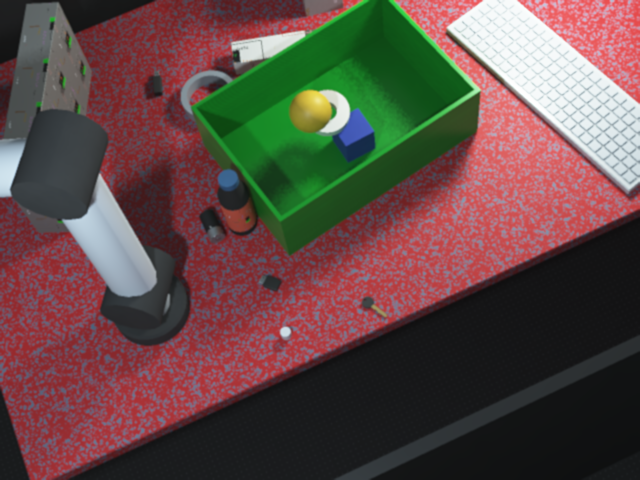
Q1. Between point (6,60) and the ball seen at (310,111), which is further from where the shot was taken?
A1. Point (6,60).

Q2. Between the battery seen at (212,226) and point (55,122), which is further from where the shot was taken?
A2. The battery seen at (212,226).

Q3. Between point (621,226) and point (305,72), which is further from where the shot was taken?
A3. Point (621,226).

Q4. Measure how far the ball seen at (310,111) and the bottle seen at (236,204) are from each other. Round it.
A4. About 0.2m.

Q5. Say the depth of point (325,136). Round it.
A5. About 1.7m.

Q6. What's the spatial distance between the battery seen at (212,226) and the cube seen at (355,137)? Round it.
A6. About 0.3m.

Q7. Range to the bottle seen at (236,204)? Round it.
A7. About 1.6m.

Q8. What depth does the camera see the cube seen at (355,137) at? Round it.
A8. About 1.7m.

